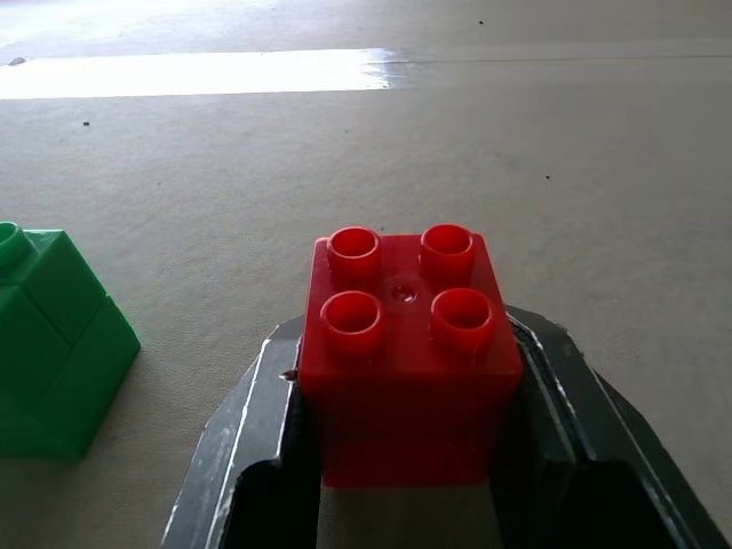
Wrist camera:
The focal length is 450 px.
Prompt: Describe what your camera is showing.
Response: A red toy block with four round studs sits between dark gripper jaws above a plain grayish surface, with stacked green toy blocks off to the left.

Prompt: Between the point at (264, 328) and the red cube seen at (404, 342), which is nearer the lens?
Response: red cube seen at (404, 342)

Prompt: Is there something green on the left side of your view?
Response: Yes, there is.

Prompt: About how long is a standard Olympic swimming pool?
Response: A standard Olympic swimming pool is 50 meters long.

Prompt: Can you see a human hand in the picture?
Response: No, there isn't one.

